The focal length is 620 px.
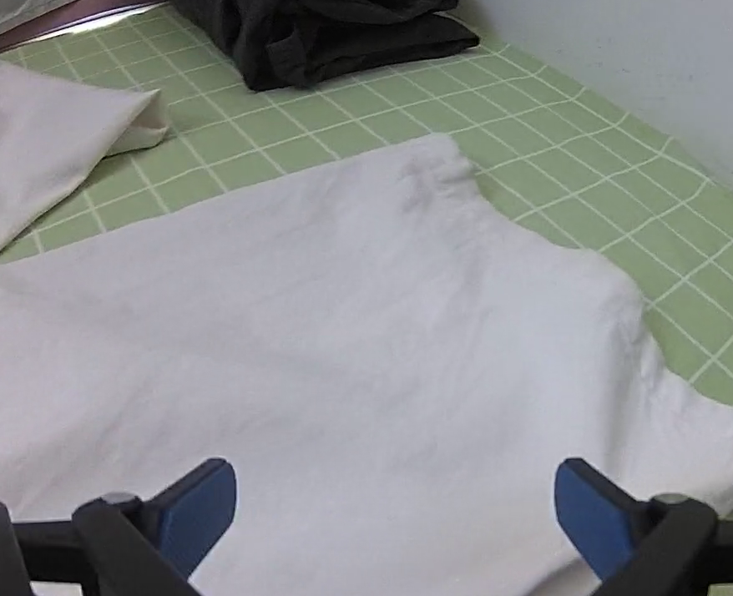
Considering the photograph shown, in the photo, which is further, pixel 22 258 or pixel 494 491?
pixel 22 258

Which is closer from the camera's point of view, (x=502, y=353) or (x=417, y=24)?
(x=502, y=353)

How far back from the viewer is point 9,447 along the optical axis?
210mm

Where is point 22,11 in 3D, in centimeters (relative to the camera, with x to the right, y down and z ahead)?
(-33.9, -27.9, 49.4)

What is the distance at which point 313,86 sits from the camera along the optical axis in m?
0.457

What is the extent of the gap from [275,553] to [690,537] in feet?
0.560

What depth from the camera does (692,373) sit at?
28.8 cm

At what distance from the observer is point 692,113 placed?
0.413 meters

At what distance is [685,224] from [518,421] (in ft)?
0.705

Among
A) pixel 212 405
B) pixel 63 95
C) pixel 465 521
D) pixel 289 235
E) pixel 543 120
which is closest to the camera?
pixel 465 521

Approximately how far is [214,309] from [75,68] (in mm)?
328

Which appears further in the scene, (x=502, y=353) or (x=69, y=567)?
(x=502, y=353)

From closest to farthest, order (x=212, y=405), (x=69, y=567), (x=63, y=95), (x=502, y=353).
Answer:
(x=69, y=567) < (x=212, y=405) < (x=502, y=353) < (x=63, y=95)

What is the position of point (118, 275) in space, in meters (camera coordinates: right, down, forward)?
(-0.129, -0.012, 0.305)

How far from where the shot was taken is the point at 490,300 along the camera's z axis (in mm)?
311

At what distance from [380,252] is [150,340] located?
0.126m

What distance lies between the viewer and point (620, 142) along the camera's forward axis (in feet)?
1.461

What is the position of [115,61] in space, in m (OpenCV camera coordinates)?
(-0.219, -0.205, 0.482)

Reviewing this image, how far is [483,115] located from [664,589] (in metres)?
0.425

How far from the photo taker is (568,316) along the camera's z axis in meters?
0.297

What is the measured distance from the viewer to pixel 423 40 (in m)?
0.494

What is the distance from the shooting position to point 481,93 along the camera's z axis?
473mm

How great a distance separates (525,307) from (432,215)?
0.078m
